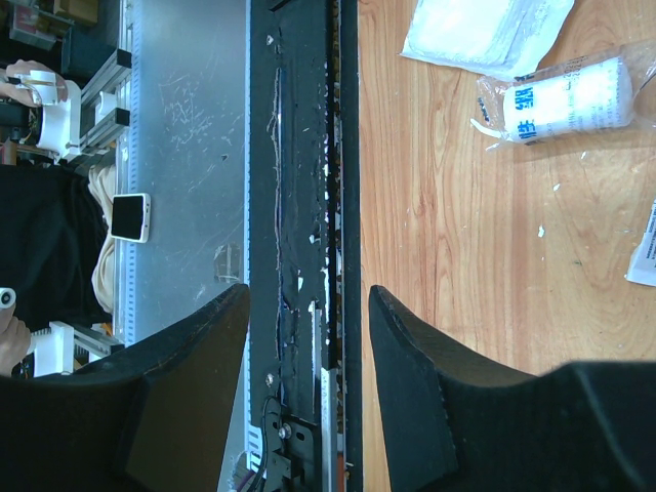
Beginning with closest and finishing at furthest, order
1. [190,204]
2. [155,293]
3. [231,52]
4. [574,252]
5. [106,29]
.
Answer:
[574,252] → [231,52] → [190,204] → [155,293] → [106,29]

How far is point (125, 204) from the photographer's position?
0.692 meters

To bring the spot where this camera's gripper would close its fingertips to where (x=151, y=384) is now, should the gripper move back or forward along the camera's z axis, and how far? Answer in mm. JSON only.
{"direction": "back", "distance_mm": 81}

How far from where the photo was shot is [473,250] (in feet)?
0.850

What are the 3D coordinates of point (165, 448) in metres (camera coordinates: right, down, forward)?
(-0.030, 0.039, 0.074)

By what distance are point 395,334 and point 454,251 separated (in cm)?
18.5

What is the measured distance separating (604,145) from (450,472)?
0.699ft

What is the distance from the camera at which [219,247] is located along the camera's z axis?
1.580 ft

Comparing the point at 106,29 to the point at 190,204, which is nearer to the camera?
the point at 190,204

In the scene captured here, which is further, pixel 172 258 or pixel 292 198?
pixel 172 258

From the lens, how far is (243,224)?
17.59 inches

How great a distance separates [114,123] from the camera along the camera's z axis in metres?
0.721

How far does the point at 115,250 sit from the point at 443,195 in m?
0.698

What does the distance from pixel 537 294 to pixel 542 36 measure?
149mm

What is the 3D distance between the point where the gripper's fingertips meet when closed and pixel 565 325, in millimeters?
159

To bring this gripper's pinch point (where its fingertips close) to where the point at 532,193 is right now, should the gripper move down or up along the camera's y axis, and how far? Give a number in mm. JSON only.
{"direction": "up", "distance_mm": 49}

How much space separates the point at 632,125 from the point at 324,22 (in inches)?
10.70

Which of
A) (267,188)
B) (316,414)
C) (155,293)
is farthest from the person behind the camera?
(155,293)

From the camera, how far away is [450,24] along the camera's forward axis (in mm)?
260

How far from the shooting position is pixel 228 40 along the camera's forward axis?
484 mm

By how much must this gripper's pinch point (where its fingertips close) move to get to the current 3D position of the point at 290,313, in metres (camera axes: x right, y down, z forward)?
(-0.027, 0.048, 0.236)

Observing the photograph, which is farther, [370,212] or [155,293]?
[155,293]

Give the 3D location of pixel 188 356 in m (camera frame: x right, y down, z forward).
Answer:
(-0.029, 0.024, 0.086)

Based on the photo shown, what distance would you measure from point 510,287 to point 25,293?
1.189 metres

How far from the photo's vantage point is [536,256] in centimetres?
23.1

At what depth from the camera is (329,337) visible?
0.352 metres

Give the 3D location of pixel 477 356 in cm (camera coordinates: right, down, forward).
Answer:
(3.3, 2.4, 8.5)
